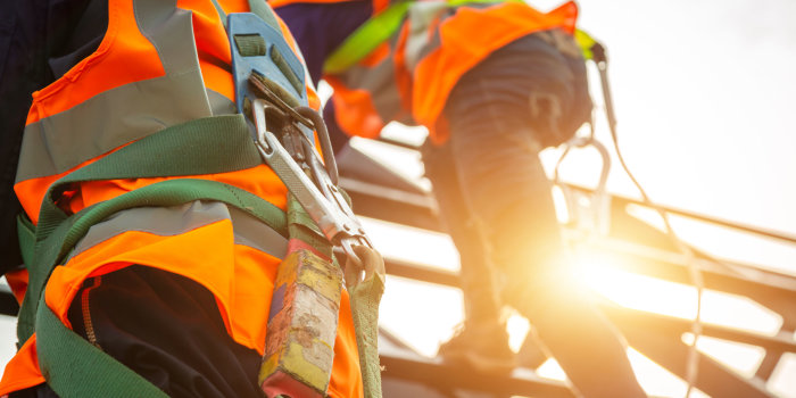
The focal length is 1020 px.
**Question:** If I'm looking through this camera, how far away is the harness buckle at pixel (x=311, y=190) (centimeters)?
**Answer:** 106.5

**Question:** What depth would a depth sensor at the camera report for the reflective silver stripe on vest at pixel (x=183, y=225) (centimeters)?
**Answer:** 99.0

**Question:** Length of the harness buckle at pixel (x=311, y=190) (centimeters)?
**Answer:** 21.7

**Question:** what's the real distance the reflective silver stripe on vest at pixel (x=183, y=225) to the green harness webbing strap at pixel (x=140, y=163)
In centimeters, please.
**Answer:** 10.0

